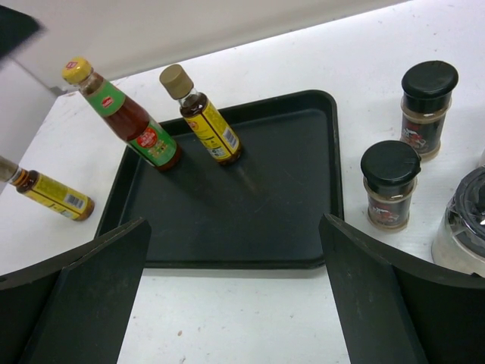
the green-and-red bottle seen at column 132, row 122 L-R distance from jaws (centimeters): 13.7 left
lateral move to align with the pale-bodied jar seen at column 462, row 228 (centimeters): 14.4 right
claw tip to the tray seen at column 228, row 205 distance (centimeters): 24.1
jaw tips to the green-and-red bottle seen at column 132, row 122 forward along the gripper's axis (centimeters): 23.0
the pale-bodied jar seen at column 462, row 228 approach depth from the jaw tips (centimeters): 1.7
